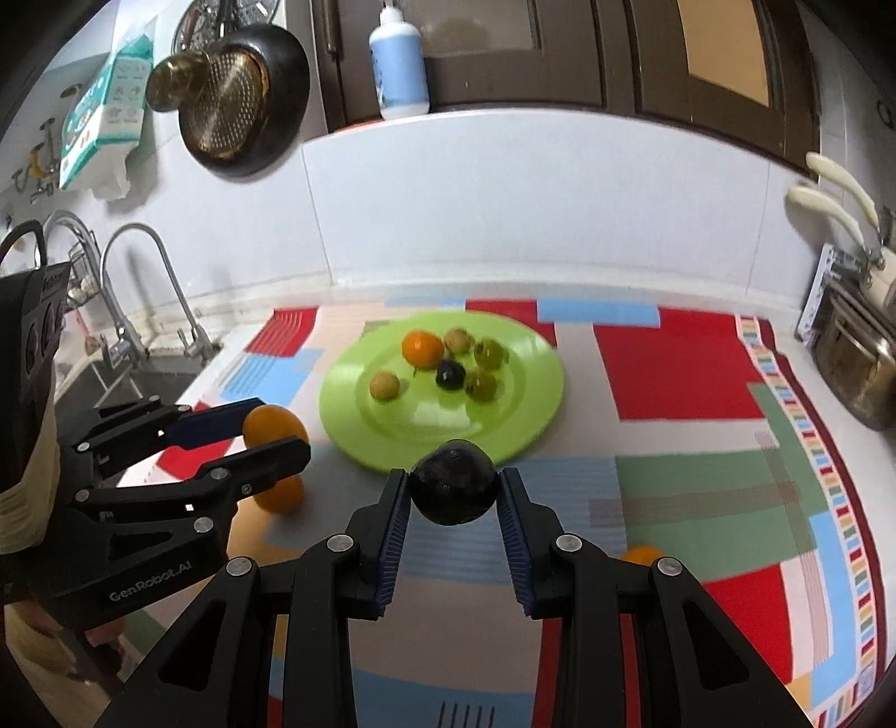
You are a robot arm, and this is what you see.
Would a 2 inches slot accommodate the dark fruit @ 452,486 widthwise? Reply YES or NO. YES
please estimate depth for the green plate
No need to be exact. Reply in plain English. That's 11 inches.
Give me the direct distance from the soap bottle @ 409,92 to the dark fruit @ 452,486. No need to be exact. Reply in plain English. The distance is about 16 inches.
